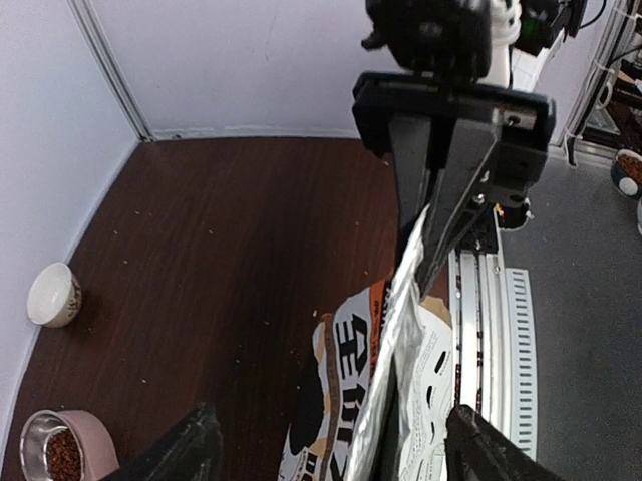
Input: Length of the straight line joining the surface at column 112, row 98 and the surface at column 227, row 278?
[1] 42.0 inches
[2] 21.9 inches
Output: 2
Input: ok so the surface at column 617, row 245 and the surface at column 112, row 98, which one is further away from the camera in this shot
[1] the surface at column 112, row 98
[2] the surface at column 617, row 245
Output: 1
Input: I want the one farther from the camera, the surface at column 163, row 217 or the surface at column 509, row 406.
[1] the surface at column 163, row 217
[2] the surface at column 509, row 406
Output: 1
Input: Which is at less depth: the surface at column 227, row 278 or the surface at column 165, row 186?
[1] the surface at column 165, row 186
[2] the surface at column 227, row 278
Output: 2
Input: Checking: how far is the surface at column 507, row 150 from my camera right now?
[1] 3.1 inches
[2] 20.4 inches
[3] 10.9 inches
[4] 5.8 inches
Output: 4
